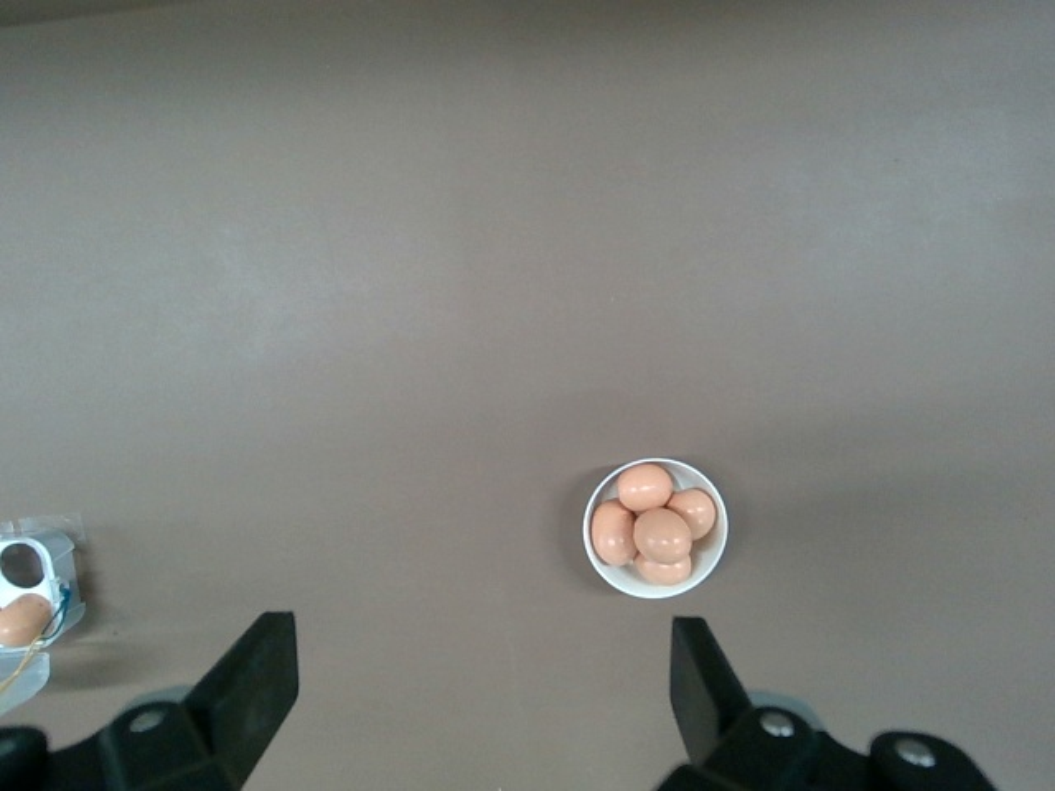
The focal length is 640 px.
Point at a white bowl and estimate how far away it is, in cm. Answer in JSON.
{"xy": [623, 577], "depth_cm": 53.6}
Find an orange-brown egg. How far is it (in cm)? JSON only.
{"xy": [661, 531], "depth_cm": 49.7}
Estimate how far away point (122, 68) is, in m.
0.536
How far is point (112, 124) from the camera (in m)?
0.541
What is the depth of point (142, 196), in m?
0.547
